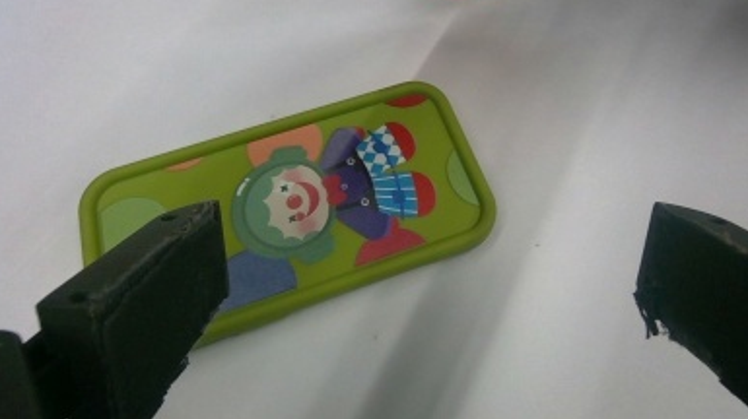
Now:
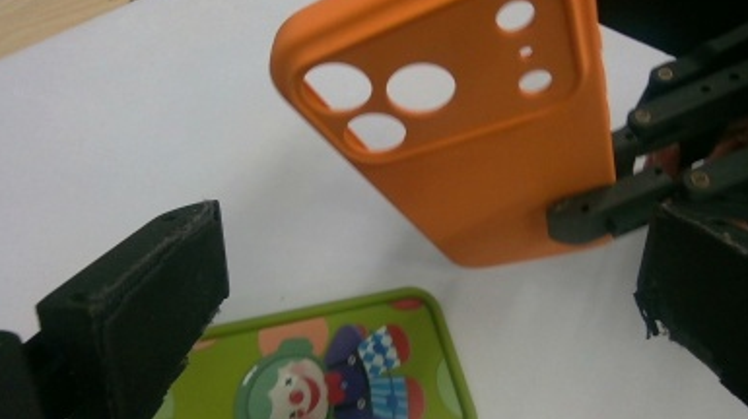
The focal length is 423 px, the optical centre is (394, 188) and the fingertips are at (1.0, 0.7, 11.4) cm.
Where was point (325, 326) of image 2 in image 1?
[318, 132]
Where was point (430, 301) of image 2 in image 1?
[435, 95]
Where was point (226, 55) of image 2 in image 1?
out of view
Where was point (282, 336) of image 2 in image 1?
[273, 146]
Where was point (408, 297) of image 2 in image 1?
[410, 94]
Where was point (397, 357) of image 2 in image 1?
[401, 154]
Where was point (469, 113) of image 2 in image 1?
out of view
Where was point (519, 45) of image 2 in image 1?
out of view
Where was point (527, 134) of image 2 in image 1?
out of view
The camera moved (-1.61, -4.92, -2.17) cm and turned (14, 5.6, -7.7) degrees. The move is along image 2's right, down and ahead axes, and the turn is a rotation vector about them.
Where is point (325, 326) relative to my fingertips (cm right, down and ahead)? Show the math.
Match in image 1: (318, 132)
Lens distortion: small
With the camera's turn undone = (318, 132) rotated by (-14, -5.6, 7.7) degrees = (276, 223)
Parallax in y = 223 - 326 = -103 px
Pixels from centre = 223 - 188 = 35 px
Depth = (focal length * move down - pixels from centre * move ahead) / parallax = (423 * (-4.92) - 35 * (-2.17)) / (-103) = (-2081.16 - (-75.95)) / (-103) = -2005.21 / (-103) = 19.5 cm
Right of the camera = (x - centre x) * depth / focal length = (325 - 394) * 19.5 / 423 = -3.2 cm
Down from the camera = (y - centre y) * depth / focal length = (326 - 188) * 19.5 / 423 = 6.4 cm
From the fingertips = (right, down, depth) - fingertips = (-3.2, 6.4, 19.5) - (1.0, 0.7, 11.4) = (-4.2, 5.7, 8.1) cm
If I closed now, would that point be between the fingertips? no
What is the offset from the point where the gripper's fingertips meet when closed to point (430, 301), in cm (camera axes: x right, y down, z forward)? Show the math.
Match in image 1: (435, 95)
Lens distortion: small
With the camera's turn undone = (435, 95) rotated by (-14, -5.6, 7.7) degrees = (398, 203)
Parallax in y = 203 - 301 = -98 px
Pixels from centre = 203 - 188 = 15 px
Depth = (focal length * move down - pixels from centre * move ahead) / parallax = (423 * (-4.92) - 15 * (-2.17)) / (-98) = (-2081.16 - (-32.55)) / (-98) = -2048.61 / (-98) = 20.9 cm
Right of the camera = (x - centre x) * depth / focal length = (430 - 394) * 20.9 / 423 = 1.8 cm
Down from the camera = (y - centre y) * depth / focal length = (301 - 188) * 20.9 / 423 = 5.6 cm
From the fingertips = (right, down, depth) - fingertips = (1.8, 5.6, 20.9) - (1.0, 0.7, 11.4) = (0.8, 4.9, 9.5) cm
If I closed now, would that point be between the fingertips? no
